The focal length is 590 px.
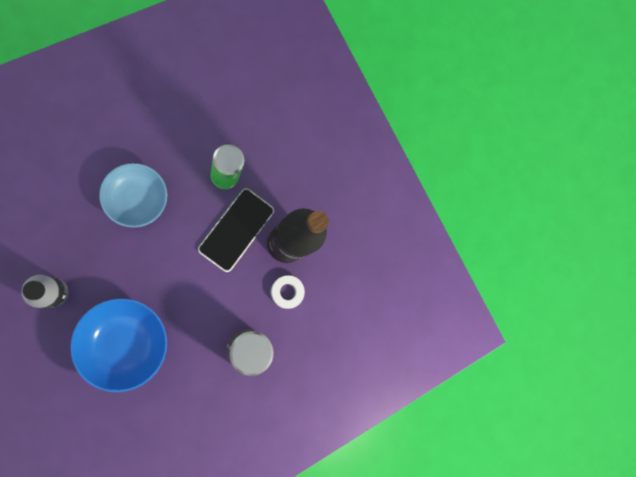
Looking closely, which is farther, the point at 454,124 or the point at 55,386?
the point at 454,124

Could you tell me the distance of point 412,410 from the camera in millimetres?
2022

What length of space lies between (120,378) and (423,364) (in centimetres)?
57.4

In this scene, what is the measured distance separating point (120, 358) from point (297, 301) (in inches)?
13.16

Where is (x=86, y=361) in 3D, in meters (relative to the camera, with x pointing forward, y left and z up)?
(1.018, 0.401, -0.213)

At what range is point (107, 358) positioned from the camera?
1044 millimetres

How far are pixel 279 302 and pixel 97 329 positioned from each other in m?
0.327

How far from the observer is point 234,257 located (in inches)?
43.63

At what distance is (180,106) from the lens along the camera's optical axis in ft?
3.700

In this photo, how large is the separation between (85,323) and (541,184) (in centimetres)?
177.9

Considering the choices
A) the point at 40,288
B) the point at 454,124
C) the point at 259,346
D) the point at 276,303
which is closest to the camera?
the point at 40,288

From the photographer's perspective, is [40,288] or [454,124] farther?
[454,124]

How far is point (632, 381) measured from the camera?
2.213 m

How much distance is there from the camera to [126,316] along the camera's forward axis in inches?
41.52

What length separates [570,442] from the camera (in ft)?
6.993

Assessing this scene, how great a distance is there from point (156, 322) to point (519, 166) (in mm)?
1632

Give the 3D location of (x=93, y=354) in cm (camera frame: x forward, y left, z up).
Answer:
(103.3, 39.5, -20.5)

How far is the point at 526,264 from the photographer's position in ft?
7.145

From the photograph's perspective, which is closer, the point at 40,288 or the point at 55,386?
the point at 40,288

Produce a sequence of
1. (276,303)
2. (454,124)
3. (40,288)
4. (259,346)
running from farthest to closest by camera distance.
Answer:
(454,124) → (276,303) → (259,346) → (40,288)

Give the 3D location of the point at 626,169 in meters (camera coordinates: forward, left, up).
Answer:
(2.316, -1.215, 0.271)

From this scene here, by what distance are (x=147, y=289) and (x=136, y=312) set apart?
4.9 centimetres

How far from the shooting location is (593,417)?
7.094 ft
